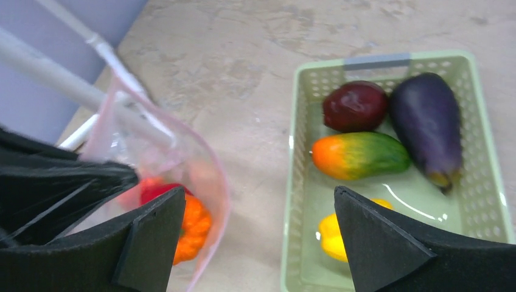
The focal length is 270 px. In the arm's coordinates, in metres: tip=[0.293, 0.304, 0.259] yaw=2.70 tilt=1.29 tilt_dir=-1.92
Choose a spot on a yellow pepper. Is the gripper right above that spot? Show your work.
Yellow pepper: at (332, 243)
Going straight down, the gripper lands at: (312, 244)
Offset right in the image ≈ 0.028 m
Offset up in the image ≈ -0.006 m
Image right, in the arm's axes = (cos(yaw), sin(yaw)) = (cos(2.70), sin(2.70)) = (-0.904, 0.427)
Image up, in the arm's axes = (-sin(yaw), cos(yaw)) = (-0.427, -0.904)
Move = offset right * image right + offset up * image up = 0.028 * (-0.904, 0.427) + (-0.006) * (-0.427, -0.904) = (-0.023, 0.017) m
New position = tip + move = (0.293, 0.304) + (-0.023, 0.017) = (0.270, 0.321) m
Distance to move = sqrt((-0.023)^2 + 0.017^2) = 0.029 m
Lined up (within 0.02 m)? 0.029 >= 0.02, so no
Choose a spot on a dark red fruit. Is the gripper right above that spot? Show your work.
Dark red fruit: at (355, 104)
Going straight down, the gripper lands at: (312, 244)
Offset right in the image ≈ 0.077 m
Offset up in the image ≈ 0.158 m
Image right, in the arm's axes = (cos(yaw), sin(yaw)) = (cos(2.70), sin(2.70)) = (-0.904, 0.427)
Image up, in the arm's axes = (-sin(yaw), cos(yaw)) = (-0.427, -0.904)
Move = offset right * image right + offset up * image up = 0.077 * (-0.904, 0.427) + 0.158 * (-0.427, -0.904) = (-0.137, -0.110) m
New position = tip + move = (0.293, 0.304) + (-0.137, -0.110) = (0.156, 0.194) m
Distance to move = sqrt((-0.137)^2 + (-0.110)^2) = 0.176 m
Lined up (within 0.02 m)? 0.176 >= 0.02, so no
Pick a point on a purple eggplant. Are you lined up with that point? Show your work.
Purple eggplant: at (423, 106)
Going straight down, the gripper lands at: (312, 244)
Offset right in the image ≈ 0.152 m
Offset up in the image ≈ 0.140 m
Image right, in the arm's axes = (cos(yaw), sin(yaw)) = (cos(2.70), sin(2.70)) = (-0.904, 0.427)
Image up, in the arm's axes = (-sin(yaw), cos(yaw)) = (-0.427, -0.904)
Move = offset right * image right + offset up * image up = 0.152 * (-0.904, 0.427) + 0.140 * (-0.427, -0.904) = (-0.197, -0.062) m
New position = tip + move = (0.293, 0.304) + (-0.197, -0.062) = (0.096, 0.242) m
Distance to move = sqrt((-0.197)^2 + (-0.062)^2) = 0.207 m
Lined up (within 0.02 m)? 0.207 >= 0.02, so no
